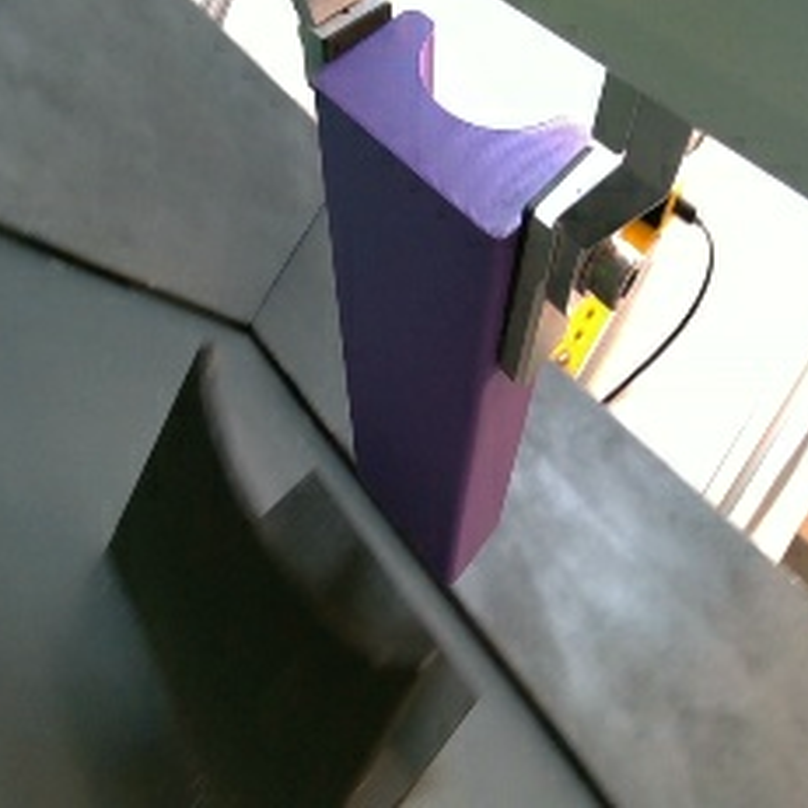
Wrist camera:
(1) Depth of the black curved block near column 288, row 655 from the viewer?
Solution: About 0.165 metres.
